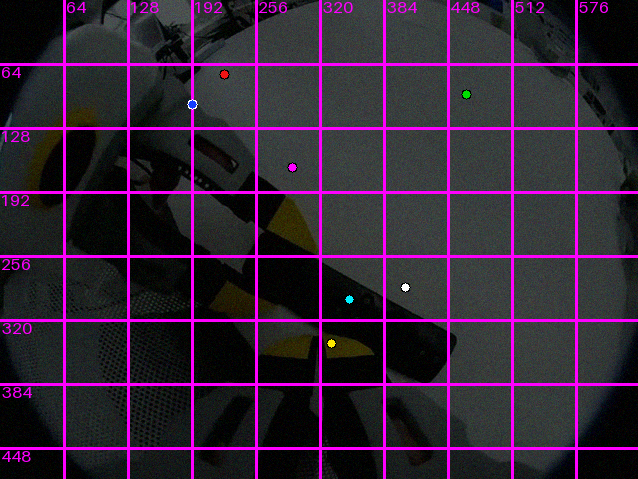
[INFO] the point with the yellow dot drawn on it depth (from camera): 10 centimeters
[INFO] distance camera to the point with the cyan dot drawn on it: 12 centimeters
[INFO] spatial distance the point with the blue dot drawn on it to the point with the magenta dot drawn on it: 11 centimeters
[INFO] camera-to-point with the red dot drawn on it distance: 27 centimeters
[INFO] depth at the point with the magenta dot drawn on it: 17 centimeters
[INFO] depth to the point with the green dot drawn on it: 16 centimeters
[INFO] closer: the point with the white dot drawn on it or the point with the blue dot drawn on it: the point with the blue dot drawn on it
